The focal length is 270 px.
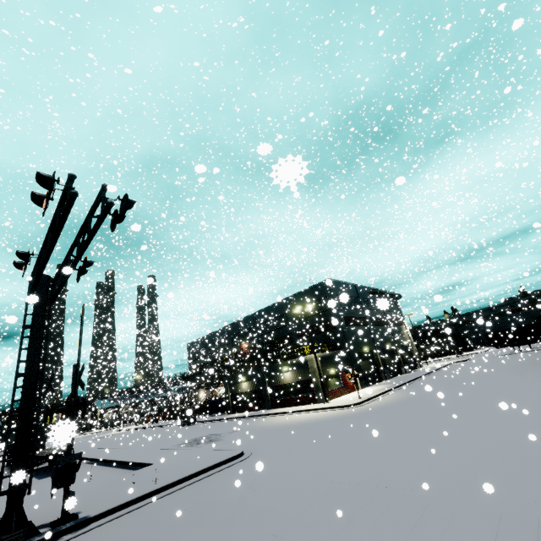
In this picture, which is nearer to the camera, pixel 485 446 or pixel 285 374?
pixel 485 446

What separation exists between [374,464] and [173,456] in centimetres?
1278

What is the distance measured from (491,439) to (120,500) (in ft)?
45.0

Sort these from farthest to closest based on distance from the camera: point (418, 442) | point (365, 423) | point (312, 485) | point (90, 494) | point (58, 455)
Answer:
1. point (58, 455)
2. point (365, 423)
3. point (90, 494)
4. point (418, 442)
5. point (312, 485)

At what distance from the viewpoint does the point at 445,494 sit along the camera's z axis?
6.48 m

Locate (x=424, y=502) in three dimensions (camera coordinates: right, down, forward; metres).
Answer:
(3.63, 5.46, 6.36)

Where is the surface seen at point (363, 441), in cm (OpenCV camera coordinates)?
(423, 776, 1226)

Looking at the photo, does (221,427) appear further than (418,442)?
Yes

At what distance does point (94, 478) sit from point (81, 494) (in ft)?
21.8

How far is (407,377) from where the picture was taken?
118 feet

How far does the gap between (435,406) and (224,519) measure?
47.1ft

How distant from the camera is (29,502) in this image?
14086mm

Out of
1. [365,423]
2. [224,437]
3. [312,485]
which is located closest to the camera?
[312,485]

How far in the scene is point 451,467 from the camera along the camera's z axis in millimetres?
7879

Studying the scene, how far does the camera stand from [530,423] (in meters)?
10.0

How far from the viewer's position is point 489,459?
310 inches

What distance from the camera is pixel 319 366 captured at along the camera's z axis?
92.5 feet

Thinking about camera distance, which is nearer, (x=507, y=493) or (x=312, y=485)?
(x=507, y=493)

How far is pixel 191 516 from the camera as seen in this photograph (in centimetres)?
827

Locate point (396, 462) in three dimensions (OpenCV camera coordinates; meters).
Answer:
(4.23, 6.44, 9.05)

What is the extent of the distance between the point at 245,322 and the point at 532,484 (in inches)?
1805

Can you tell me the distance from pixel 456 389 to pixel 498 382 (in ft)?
8.99

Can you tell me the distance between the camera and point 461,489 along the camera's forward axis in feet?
21.6
